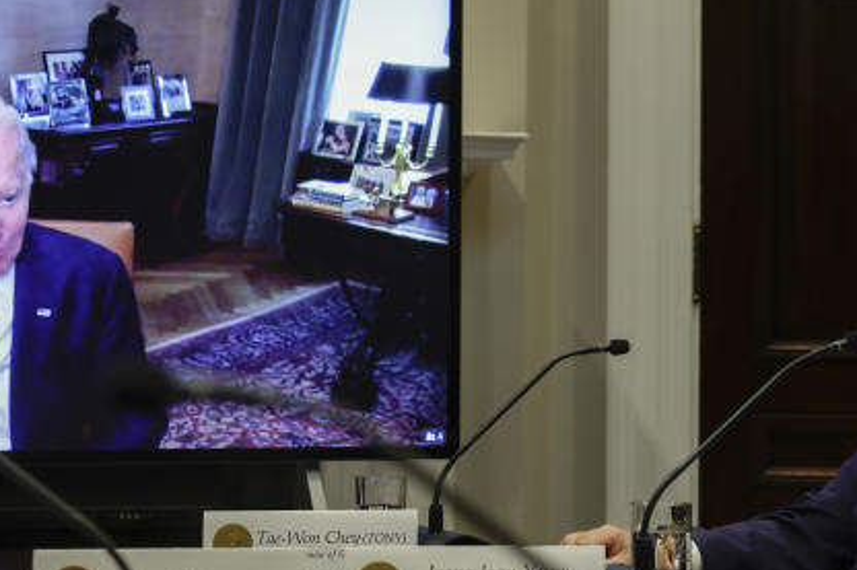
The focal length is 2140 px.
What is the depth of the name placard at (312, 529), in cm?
279.9
